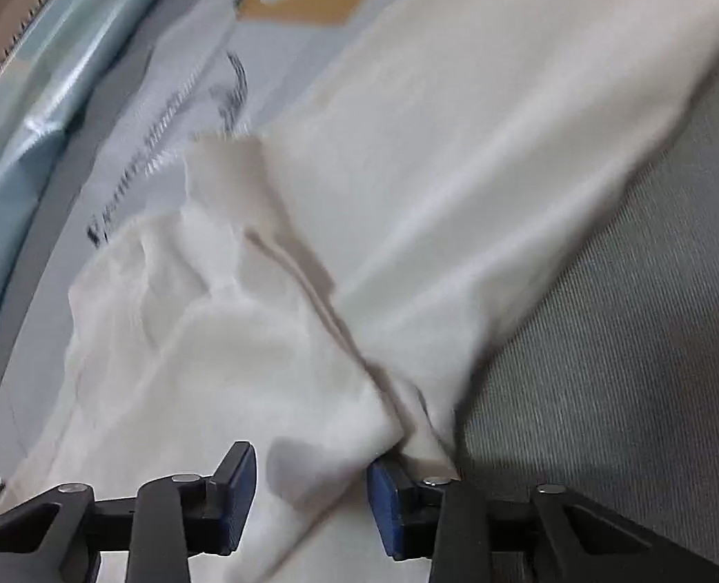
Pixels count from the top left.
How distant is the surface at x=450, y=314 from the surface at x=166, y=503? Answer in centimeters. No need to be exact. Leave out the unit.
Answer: 11
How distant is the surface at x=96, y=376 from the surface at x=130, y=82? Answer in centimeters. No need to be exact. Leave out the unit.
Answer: 26
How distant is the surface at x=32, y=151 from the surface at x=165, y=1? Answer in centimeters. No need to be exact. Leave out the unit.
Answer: 19
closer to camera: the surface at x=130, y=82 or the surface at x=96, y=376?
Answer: surface at x=96, y=376
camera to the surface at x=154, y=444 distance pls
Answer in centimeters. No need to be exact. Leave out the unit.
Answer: 22
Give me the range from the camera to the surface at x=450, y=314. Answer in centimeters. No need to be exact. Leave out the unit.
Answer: 17
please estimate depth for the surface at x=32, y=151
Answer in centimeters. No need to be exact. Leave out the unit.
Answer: 42
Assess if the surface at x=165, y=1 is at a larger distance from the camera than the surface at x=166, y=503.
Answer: yes
